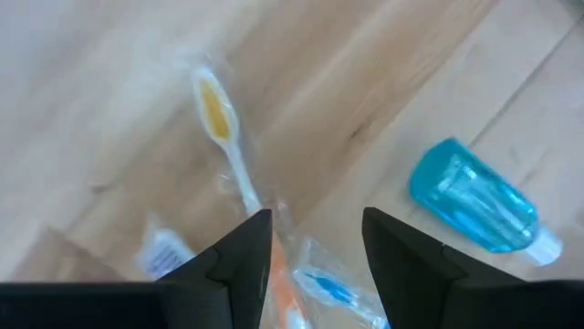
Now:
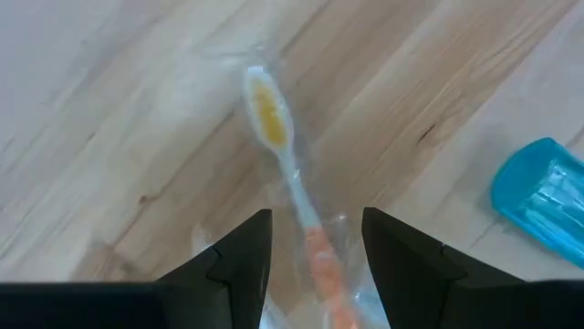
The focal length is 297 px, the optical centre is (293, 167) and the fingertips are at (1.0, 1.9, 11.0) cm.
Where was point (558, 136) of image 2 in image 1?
[464, 134]
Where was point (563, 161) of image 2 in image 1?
[464, 156]
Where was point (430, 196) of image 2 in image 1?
[361, 186]
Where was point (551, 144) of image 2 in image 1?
[455, 143]
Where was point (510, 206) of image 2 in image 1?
[425, 196]
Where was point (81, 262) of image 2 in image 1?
[32, 249]
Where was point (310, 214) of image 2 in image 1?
[253, 202]
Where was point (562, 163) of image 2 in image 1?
[463, 158]
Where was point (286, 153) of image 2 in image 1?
[232, 148]
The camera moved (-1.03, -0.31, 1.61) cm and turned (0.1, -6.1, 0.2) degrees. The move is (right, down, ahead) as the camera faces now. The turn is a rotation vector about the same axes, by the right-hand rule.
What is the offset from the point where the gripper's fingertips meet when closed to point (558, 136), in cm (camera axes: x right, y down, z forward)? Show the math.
Match in image 1: (464, 134)
Lens distortion: small
With the camera's turn undone = (464, 134) rotated by (-0.1, 6.1, -0.2) degrees = (509, 131)
Disparity in x = 509 − 558 = -49 px
Pixels from centre = 509 − 293 = 216 px
Depth = (focal length × move right − pixels from centre × move ahead) ÷ disparity = (297 × (-1.03) − 216 × 1.61) ÷ (-49) = (-305.91 − 347.76) ÷ (-49) = -653.67 ÷ (-49) = 13.3 cm
Right of the camera ≈ 12.1 cm
Down from the camera ≈ -1.4 cm
Offset = (right, down, depth) − fingertips = (12.1, -1.4, 13.3) − (1.0, 1.9, 11.0) = (11.1, -3.3, 2.3) cm
Between the fingers? no
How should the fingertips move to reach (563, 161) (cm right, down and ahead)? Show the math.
Match in image 1: (464, 156)
Lens distortion: small
With the camera's turn undone = (464, 156) rotated by (-0.1, 6.1, -0.2) degrees = (509, 155)
Disparity in x = 509 − 563 = -54 px
Pixels from centre = 509 − 293 = 216 px
Depth = (focal length × move right − pixels from centre × move ahead) ÷ disparity = (297 × (-1.03) − 216 × 1.61) ÷ (-54) = (-305.91 − 347.76) ÷ (-54) = -653.67 ÷ (-54) = 12.1 cm
Right of the camera ≈ 11.2 cm
Down from the camera ≈ -0.2 cm
Offset = (right, down, depth) − fingertips = (11.2, -0.2, 12.1) − (1.0, 1.9, 11.0) = (10.2, -2.1, 1.1) cm
Between the fingers? no
